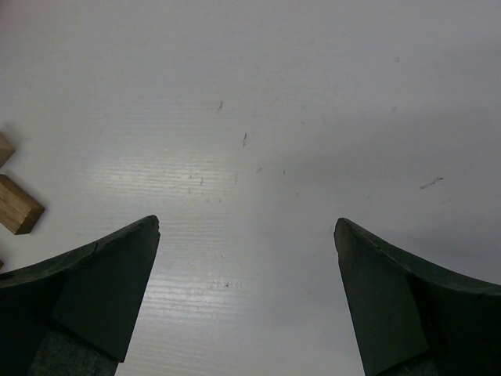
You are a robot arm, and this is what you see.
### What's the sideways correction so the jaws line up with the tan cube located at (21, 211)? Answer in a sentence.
My estimate is 20.6 cm left.

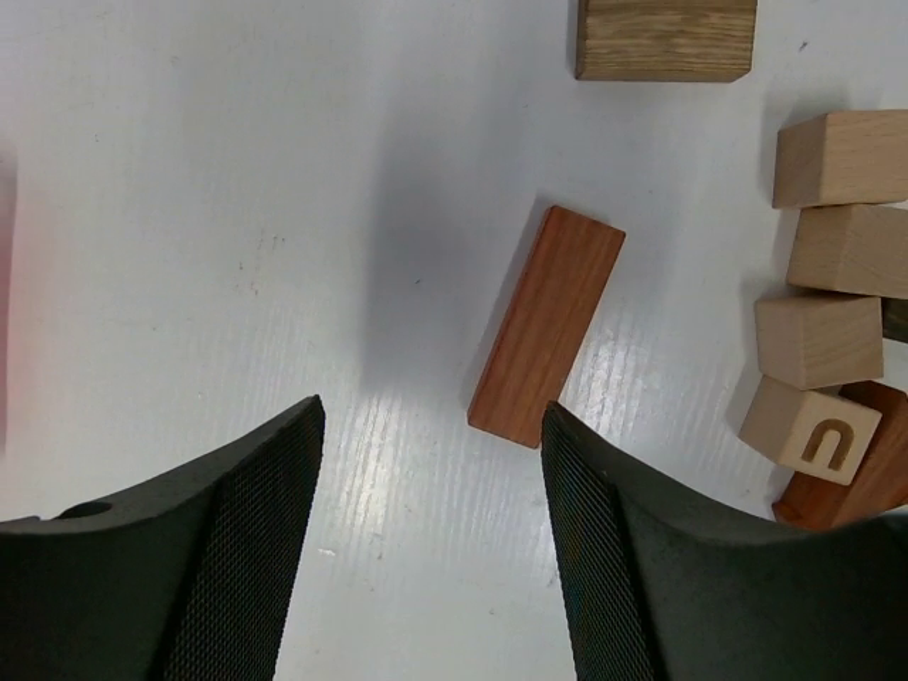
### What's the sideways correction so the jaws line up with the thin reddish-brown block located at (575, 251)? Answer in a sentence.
My estimate is 5.0 cm right.

